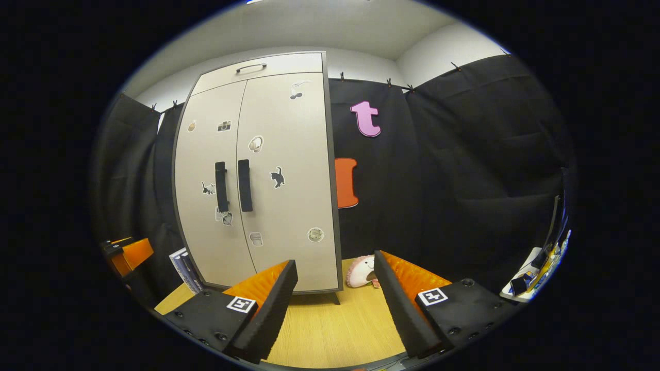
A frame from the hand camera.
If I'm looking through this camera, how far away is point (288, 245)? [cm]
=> 45
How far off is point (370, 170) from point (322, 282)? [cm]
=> 79
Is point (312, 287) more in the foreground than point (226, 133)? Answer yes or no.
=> No.
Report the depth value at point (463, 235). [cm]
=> 73
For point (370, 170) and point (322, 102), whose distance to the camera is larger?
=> point (370, 170)
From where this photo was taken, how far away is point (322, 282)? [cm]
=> 48
